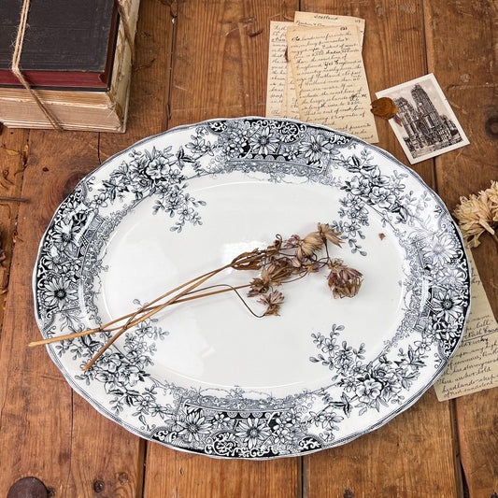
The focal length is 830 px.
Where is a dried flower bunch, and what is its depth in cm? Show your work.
Location: (263, 285)
Edge pixels: (30, 344), (341, 260)
Span in the image = sqrt((341 - 30)^2 + (344 - 260)^2) = 322 px
Actual span: about 29.4 cm
Distance = focal length * actual span / span in the image = 830 * 29.4 / 322 = 75.8 cm
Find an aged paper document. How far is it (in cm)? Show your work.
Location: (331, 78)
Edge pixels: (307, 27), (367, 141)
Span in the image = sqrt((367 - 307)^2 + (141 - 27)^2) = 129 px
Actual span: about 12.8 cm
Distance = focal length * actual span / span in the image = 830 * 12.8 / 129 = 82.4 cm
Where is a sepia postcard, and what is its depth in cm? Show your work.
Location: (424, 119)
Edge pixels: (405, 83), (442, 153)
Span in the image = sqrt((442 - 405)^2 + (153 - 83)^2) = 79 px
Actual span: about 7.8 cm
Distance = focal length * actual span / span in the image = 830 * 7.8 / 79 = 81.9 cm
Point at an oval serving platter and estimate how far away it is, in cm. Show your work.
Location: (220, 338)
Edge pixels: (33, 282), (466, 293)
Span in the image = sqrt((466 - 33)^2 + (293 - 282)^2) = 433 px
Actual span: about 40.0 cm
Distance = focal length * actual span / span in the image = 830 * 40.0 / 433 = 76.7 cm
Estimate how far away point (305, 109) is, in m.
0.816
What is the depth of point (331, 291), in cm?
76.6
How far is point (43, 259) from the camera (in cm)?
75.3
